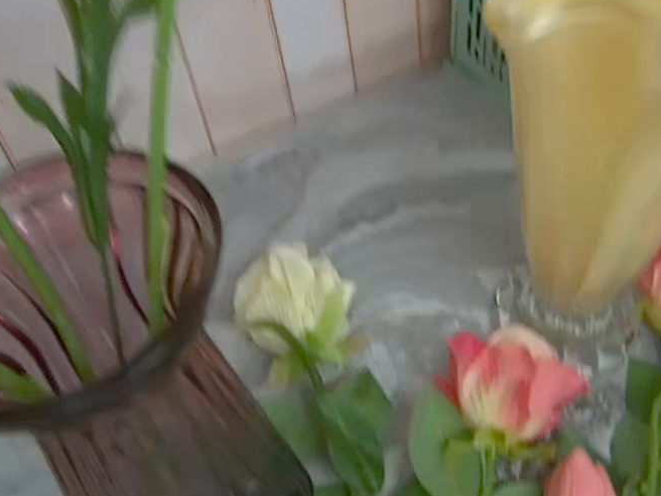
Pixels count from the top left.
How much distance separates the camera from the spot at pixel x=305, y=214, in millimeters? It's 510 mm away.
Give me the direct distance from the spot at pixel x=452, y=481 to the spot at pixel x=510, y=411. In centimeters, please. Looks like 4.4 cm.
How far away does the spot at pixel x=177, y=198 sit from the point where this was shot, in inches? Roughly 8.6 in from the viewpoint.
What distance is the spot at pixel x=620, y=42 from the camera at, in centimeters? Maybe 22.8 cm.
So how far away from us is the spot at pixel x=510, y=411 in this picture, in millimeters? I'd estimate 340 mm.
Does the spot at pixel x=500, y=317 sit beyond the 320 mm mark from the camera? yes
